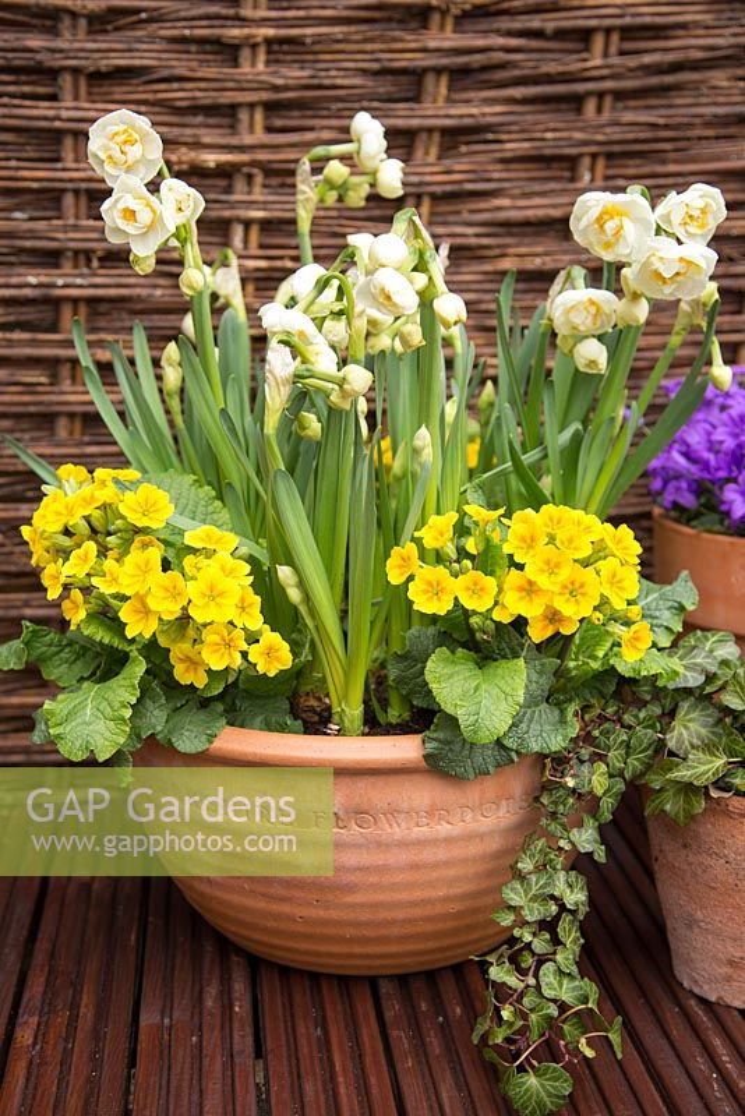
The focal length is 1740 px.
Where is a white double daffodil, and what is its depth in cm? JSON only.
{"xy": [136, 216], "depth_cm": 126.9}
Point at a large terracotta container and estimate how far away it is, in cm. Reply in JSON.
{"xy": [374, 857], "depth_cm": 128.1}
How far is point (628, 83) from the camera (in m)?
1.61
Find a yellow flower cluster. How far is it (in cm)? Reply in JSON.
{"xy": [149, 574], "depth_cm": 126.4}
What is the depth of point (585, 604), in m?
1.25
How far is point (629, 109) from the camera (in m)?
1.64
